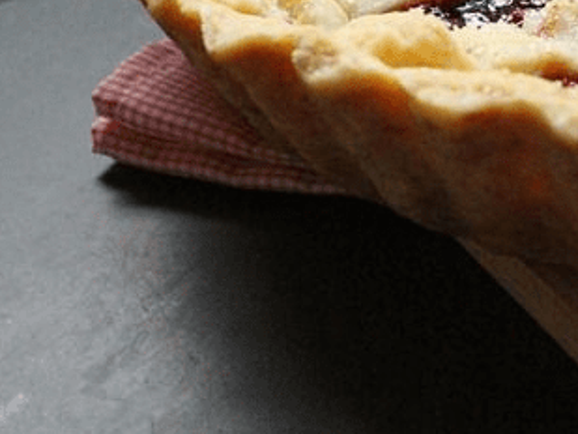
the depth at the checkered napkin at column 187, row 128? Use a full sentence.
The estimated depth of the checkered napkin at column 187, row 128 from the camera is 602 mm.
